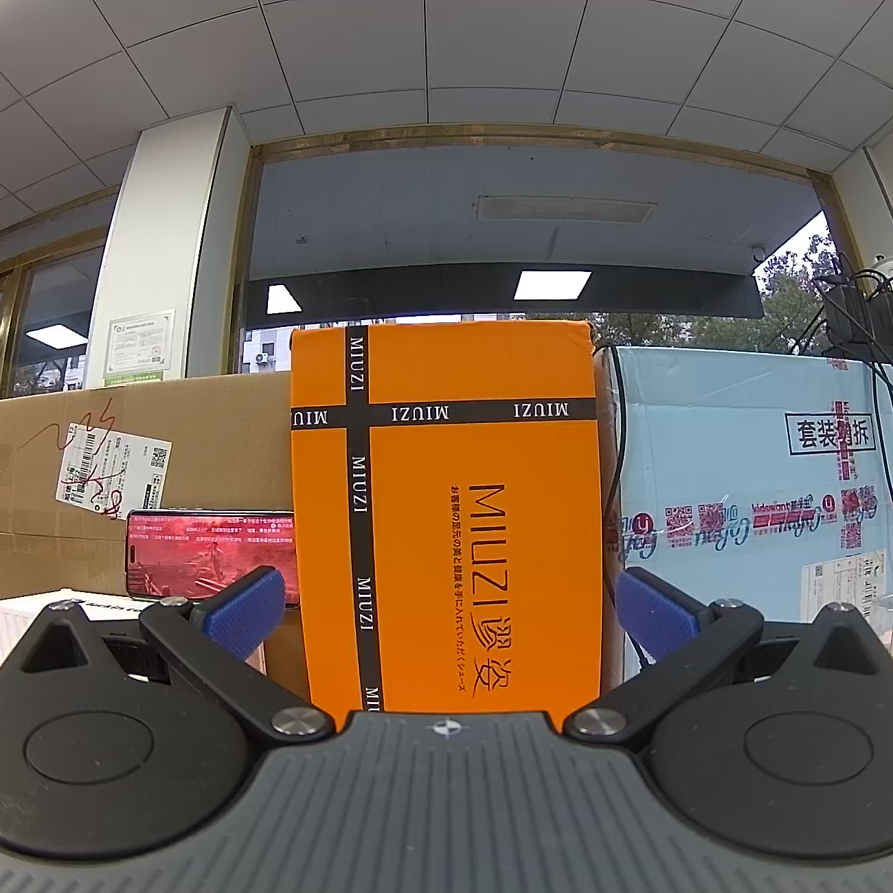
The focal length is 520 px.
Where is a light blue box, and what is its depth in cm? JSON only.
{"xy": [742, 491], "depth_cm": 37.0}
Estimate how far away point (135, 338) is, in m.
1.708
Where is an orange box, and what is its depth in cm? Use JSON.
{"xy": [445, 454], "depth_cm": 33.5}
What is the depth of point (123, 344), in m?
1.702
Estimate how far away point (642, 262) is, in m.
3.754
